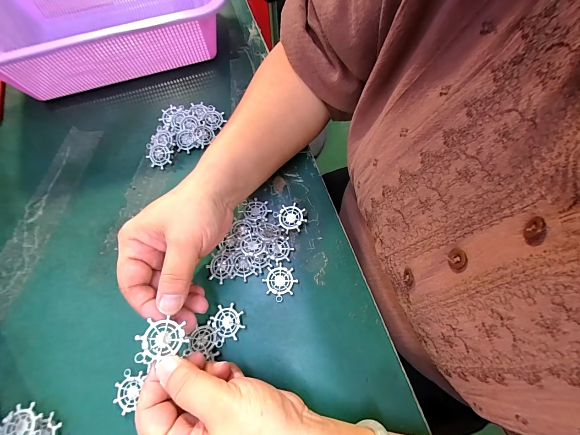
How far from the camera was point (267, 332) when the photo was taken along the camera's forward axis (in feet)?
0.831

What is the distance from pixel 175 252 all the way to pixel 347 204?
0.679 ft

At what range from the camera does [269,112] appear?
0.264 metres

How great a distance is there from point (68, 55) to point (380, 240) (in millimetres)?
377

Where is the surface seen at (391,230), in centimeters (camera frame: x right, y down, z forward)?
(7.8, 1.0, 21.3)

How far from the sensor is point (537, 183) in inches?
5.67

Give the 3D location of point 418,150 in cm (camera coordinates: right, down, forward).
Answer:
(8.7, -4.6, 18.7)

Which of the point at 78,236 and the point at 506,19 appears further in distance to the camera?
the point at 78,236

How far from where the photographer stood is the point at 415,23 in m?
0.176

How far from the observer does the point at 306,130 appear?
289 millimetres

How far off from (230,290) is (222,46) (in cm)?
33.7

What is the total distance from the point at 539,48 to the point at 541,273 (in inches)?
4.26

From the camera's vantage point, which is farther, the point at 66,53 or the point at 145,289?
the point at 66,53

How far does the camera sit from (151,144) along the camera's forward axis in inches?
12.66

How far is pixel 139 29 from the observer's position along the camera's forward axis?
0.294 meters

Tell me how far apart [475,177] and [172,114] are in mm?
326

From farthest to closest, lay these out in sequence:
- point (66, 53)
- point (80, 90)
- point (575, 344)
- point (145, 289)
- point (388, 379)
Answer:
1. point (80, 90)
2. point (66, 53)
3. point (388, 379)
4. point (145, 289)
5. point (575, 344)

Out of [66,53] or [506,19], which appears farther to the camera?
[66,53]

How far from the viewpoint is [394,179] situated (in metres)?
0.206

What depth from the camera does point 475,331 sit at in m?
0.160

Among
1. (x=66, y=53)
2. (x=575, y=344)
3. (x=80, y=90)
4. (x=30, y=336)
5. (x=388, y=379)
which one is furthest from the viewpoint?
(x=80, y=90)

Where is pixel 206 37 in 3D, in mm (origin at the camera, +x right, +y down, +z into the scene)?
(-101, -220, 337)

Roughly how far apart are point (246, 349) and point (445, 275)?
0.579 ft
